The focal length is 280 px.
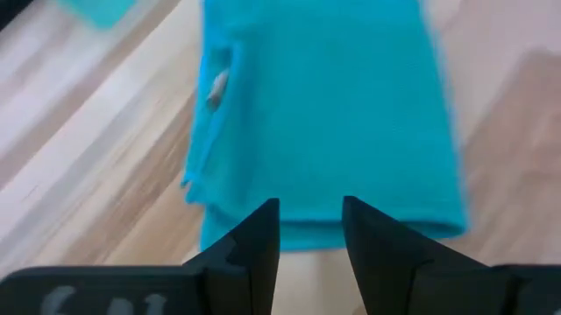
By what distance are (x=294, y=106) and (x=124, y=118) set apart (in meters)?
0.141

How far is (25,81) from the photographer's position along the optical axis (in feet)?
0.939

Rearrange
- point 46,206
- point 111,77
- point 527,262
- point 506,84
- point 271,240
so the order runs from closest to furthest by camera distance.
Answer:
point 271,240
point 527,262
point 506,84
point 46,206
point 111,77

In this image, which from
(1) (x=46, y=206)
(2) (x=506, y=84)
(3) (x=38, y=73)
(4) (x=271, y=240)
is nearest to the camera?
(4) (x=271, y=240)

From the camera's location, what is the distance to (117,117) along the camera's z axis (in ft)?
0.741

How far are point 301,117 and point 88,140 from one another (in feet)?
0.575

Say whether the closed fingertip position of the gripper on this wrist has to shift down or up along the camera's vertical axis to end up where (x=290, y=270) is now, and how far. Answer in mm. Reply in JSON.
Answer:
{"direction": "down", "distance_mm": 37}

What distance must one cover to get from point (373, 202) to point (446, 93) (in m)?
0.076

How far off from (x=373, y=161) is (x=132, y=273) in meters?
0.134

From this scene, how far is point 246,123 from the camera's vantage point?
17.6 centimetres

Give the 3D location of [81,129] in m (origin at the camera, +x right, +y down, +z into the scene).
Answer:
(-0.167, -0.026, 0.232)

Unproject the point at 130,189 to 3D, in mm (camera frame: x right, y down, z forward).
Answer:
(-105, 20, 193)

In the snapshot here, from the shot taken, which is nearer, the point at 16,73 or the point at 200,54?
the point at 200,54

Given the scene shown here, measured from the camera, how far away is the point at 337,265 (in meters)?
0.139

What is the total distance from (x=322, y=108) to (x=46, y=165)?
0.736 feet

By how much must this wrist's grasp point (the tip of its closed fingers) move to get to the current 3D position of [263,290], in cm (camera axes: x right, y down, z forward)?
(-1.5, 1.4, -3.8)

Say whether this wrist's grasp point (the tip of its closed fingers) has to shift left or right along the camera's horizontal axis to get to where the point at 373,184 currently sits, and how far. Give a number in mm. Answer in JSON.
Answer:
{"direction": "right", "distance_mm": 36}

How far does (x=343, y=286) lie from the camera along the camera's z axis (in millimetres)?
134

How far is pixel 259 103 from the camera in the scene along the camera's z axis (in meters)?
0.179

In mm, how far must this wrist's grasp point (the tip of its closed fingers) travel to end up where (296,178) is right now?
48

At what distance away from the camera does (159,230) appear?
0.174 m

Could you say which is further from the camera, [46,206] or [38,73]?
[38,73]

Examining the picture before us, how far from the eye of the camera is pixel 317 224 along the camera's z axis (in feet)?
0.482

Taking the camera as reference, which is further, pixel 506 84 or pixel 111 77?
pixel 111 77

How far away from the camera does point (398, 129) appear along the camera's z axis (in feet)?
0.503

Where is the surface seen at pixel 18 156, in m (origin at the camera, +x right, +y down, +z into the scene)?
(-0.227, -0.004, 0.241)

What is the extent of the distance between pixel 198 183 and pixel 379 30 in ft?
0.487
